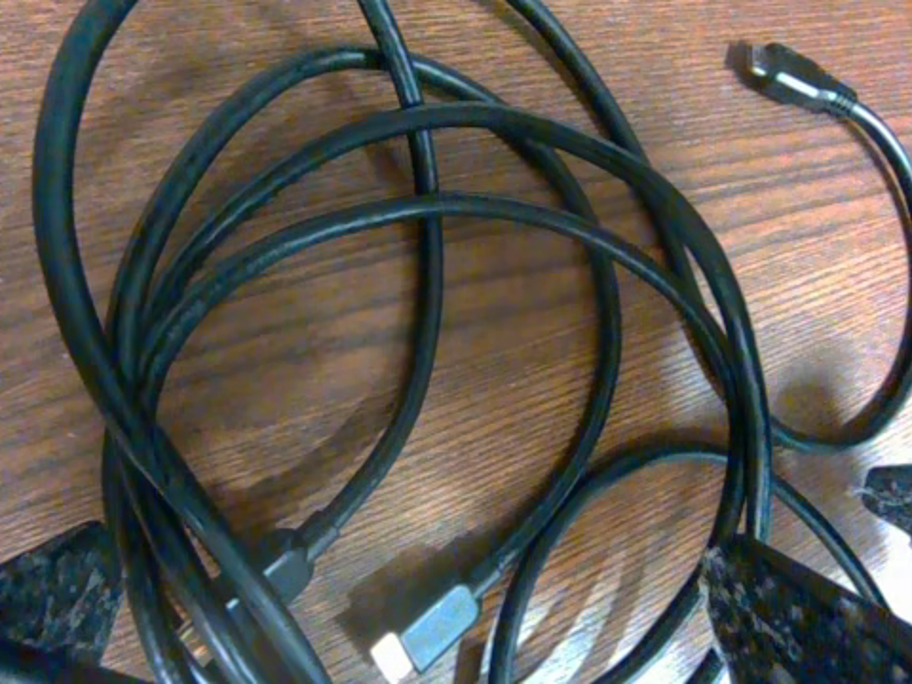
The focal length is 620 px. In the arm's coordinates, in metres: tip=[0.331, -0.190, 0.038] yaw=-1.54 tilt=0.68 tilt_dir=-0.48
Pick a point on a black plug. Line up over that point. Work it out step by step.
Black plug: at (793, 76)
Going straight down, the gripper lands at: (348, 518)
Offset right in the image ~ 0.145 m
Offset up in the image ~ 0.136 m
Image right, in the arm's axes = (cos(yaw), sin(yaw)) = (cos(-1.54), sin(-1.54)) = (0.031, -1.000)
Image up, in the arm's axes = (-sin(yaw), cos(yaw)) = (1.000, 0.031)
Move = offset right * image right + offset up * image up = 0.145 * (0.031, -1.000) + 0.136 * (1.000, 0.031) = (0.140, -0.141) m
New position = tip + move = (0.331, -0.190) + (0.140, -0.141) = (0.471, -0.331) m
Distance to move = sqrt(0.140**2 + (-0.141)**2) = 0.199 m
Lined up to begin with (within 0.02 m)? 0.199 >= 0.02, so no
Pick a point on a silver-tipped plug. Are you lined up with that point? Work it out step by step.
Silver-tipped plug: at (426, 624)
Going straight down, the gripper lands at: (348, 518)
Offset right in the image ~ 0.017 m
Offset up in the image ~ -0.023 m
Image right, in the arm's axes = (cos(yaw), sin(yaw)) = (cos(-1.54), sin(-1.54)) = (0.031, -1.000)
Image up, in the arm's axes = (-sin(yaw), cos(yaw)) = (1.000, 0.031)
Move = offset right * image right + offset up * image up = 0.017 * (0.031, -1.000) + (-0.023) * (1.000, 0.031) = (-0.022, -0.018) m
New position = tip + move = (0.331, -0.190) + (-0.022, -0.018) = (0.309, -0.208) m
Distance to move = sqrt((-0.022)**2 + (-0.018)**2) = 0.028 m
Lined up (within 0.02 m)? 0.028 >= 0.02, so no
